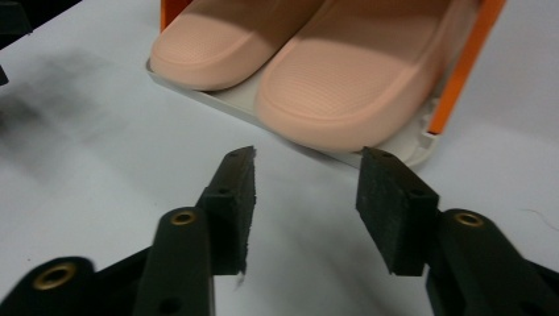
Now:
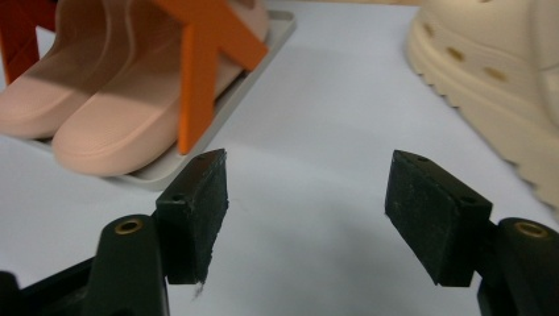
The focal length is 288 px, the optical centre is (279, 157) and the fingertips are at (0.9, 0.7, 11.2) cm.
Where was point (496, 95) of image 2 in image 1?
out of view
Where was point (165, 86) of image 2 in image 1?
[401, 34]
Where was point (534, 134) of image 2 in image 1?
out of view
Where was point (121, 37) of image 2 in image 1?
out of view
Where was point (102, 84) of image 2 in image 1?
[293, 29]
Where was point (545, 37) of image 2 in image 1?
out of view
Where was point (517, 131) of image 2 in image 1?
out of view
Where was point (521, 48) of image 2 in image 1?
out of view
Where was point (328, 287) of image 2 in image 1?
out of view
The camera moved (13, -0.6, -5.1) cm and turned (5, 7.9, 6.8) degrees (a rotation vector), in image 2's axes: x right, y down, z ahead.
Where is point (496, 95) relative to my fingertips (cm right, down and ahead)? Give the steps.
In image 1: out of view, so can't triangulate
Depth ≈ 17.9 cm
Right of the camera ≈ 13.7 cm
Down from the camera ≈ -3.9 cm
From the fingertips = (right, down, depth) - fingertips = (13.7, -3.9, 17.9) - (0.9, 0.7, 11.2) = (12.8, -4.6, 6.7) cm
Would closing now pinch that exact spot? no
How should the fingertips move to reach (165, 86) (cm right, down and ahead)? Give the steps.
In image 1: (401, 34)
Lens distortion: small
Corrected for the turn = (401, 34) rotated by (-5, -7.9, -6.8) degrees = (341, 57)
Parallax in x = 341 - 165 = 176 px
Pixels from centre = 341 - 279 = 62 px
Depth = (focal length × move right - pixels from centre × move ahead) / parallax = (288 × 13 - 62 × (-5.1)) / 176 = (3744 - (-316.2)) / 176 = 4060.2 / 176 = 23.1 cm
Right of the camera = (x - centre x) × depth / focal length = (165 - 279) × 23.1 / 288 = -9.1 cm
Down from the camera = (y - centre y) × depth / focal length = (86 - 157) × 23.1 / 288 = -5.7 cm
From the fingertips = (right, down, depth) - fingertips = (-9.1, -5.7, 23.1) - (0.9, 0.7, 11.2) = (-10.0, -6.4, 11.9) cm
Would closing now pinch that exact spot? no
